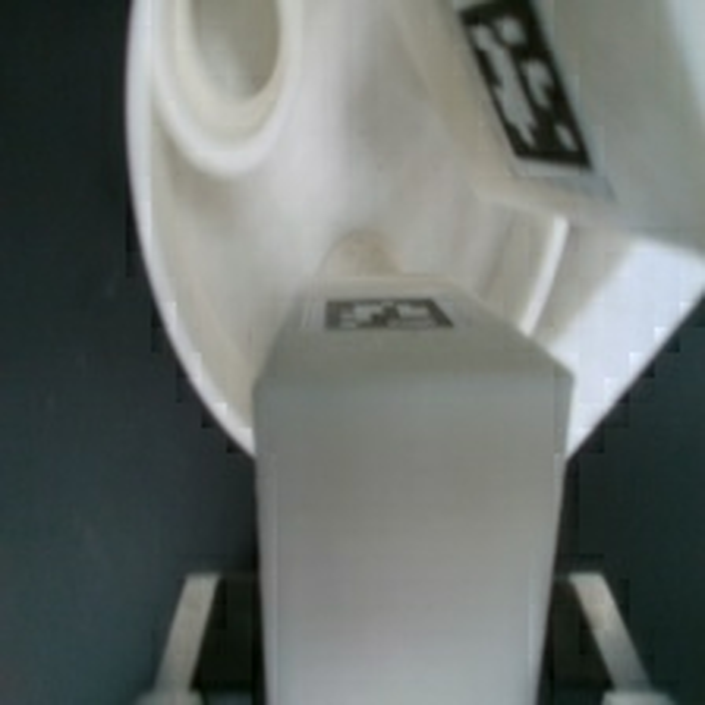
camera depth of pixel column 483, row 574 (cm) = 7.4
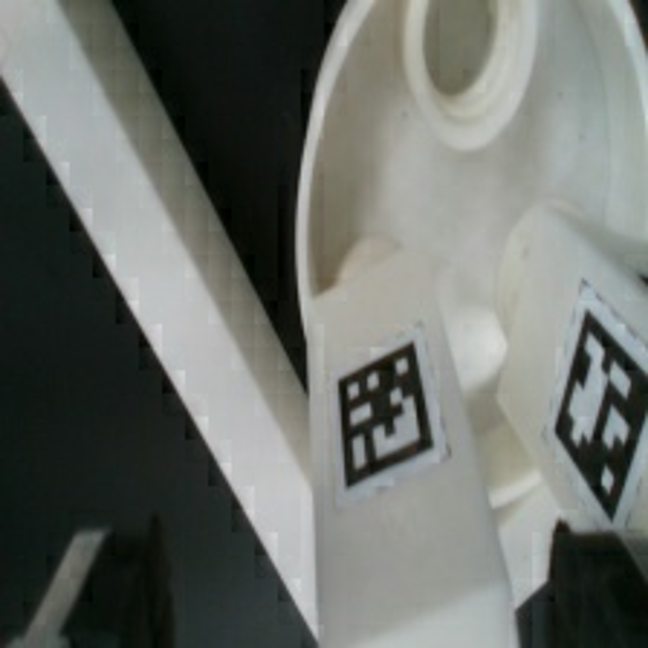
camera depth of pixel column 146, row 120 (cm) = 13.7
